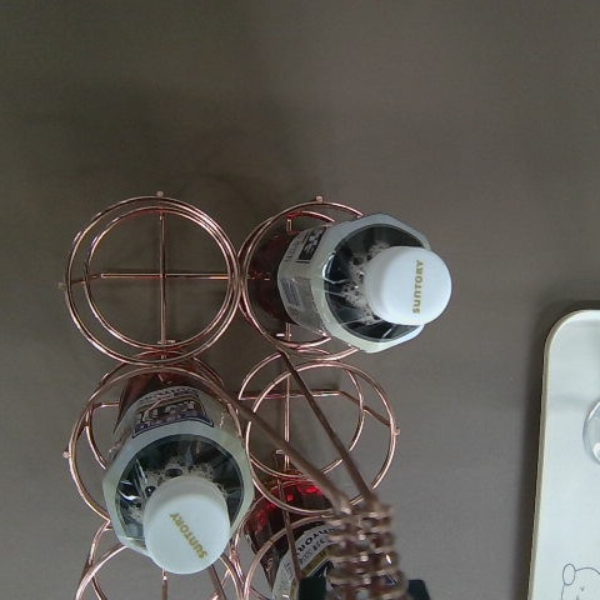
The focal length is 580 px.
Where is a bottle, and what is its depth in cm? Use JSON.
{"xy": [178, 488], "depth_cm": 20.8}
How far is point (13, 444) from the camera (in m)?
0.399
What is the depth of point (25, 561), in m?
0.407
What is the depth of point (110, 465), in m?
0.249
